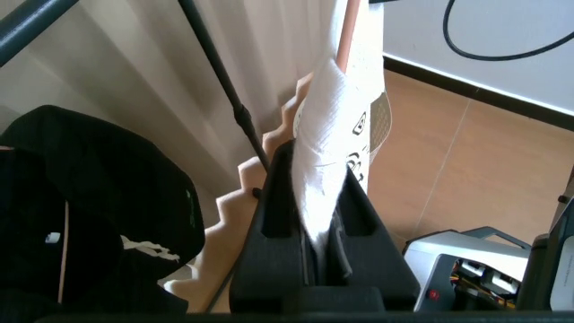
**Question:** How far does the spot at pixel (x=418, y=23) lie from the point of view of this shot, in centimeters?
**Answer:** 127 cm

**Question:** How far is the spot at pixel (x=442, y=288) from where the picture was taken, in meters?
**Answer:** 0.97 m

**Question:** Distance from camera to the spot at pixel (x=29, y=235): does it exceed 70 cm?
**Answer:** no

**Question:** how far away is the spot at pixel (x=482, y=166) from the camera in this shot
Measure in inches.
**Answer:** 50 in

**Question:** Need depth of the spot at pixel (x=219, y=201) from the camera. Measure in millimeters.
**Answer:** 1353 mm

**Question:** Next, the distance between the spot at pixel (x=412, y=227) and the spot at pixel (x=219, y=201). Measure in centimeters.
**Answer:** 86 cm

